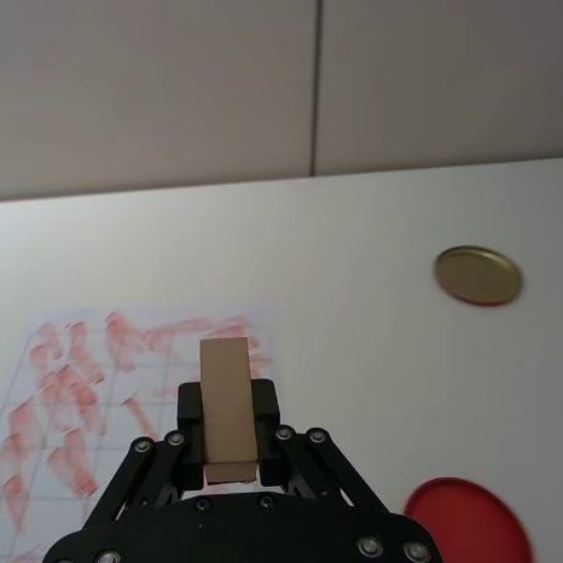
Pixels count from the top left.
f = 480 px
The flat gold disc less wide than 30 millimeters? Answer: nope
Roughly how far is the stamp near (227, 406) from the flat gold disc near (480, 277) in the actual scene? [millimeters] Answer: The direct distance between the stamp and the flat gold disc works out to 309 millimeters.
